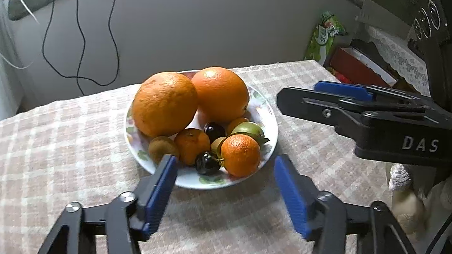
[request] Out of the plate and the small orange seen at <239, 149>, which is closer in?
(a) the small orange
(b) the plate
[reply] (a) the small orange
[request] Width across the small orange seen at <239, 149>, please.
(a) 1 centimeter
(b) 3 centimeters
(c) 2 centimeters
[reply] (b) 3 centimeters
